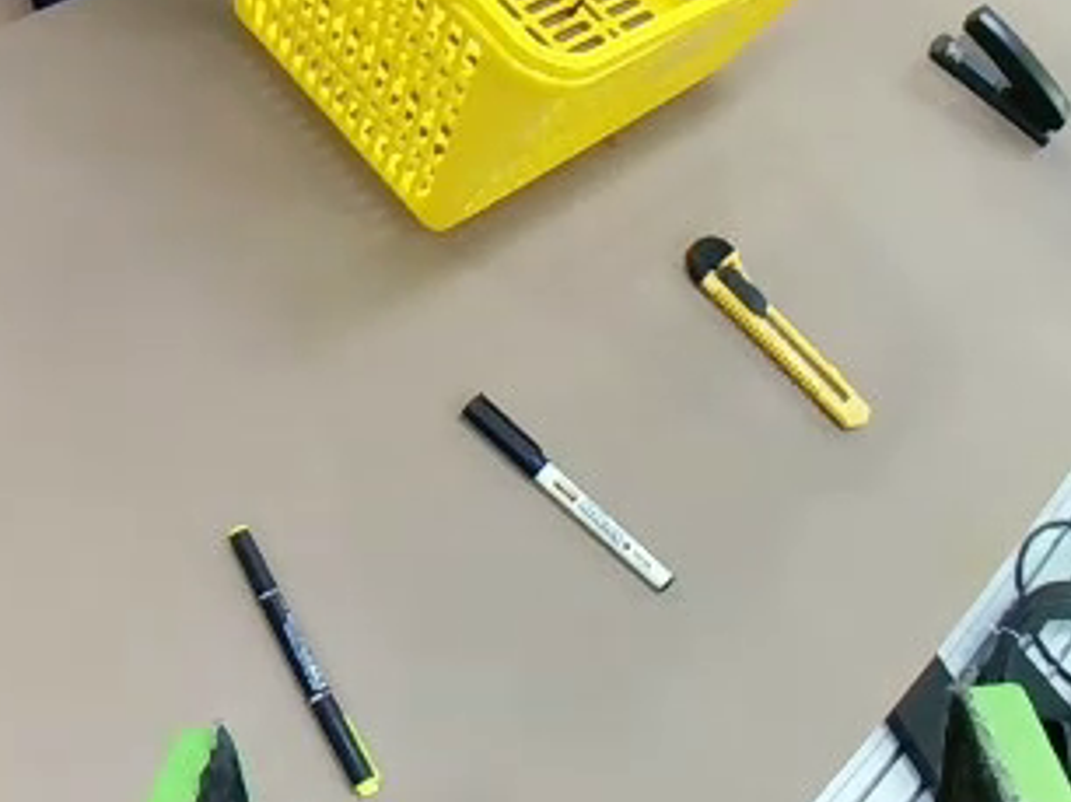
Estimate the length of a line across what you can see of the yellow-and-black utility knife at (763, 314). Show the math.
Real size ~ 14.6 cm
Edge pixels: (693, 244), (867, 417)
Size in pixels = sqrt((867 - 693)**2 + (417 - 244)**2) = 245 px
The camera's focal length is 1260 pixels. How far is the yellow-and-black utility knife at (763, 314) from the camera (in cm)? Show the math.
Depth = focal length * real size / size in pixels = 1260 * 14.6 / 245 = 75.1 cm
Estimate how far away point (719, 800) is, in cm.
59.8
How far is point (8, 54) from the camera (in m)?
0.633
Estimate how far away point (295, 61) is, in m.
0.667
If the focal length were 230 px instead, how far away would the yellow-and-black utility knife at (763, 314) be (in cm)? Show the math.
Depth = focal length * real size / size in pixels = 230 * 14.6 / 245 = 13.7 cm
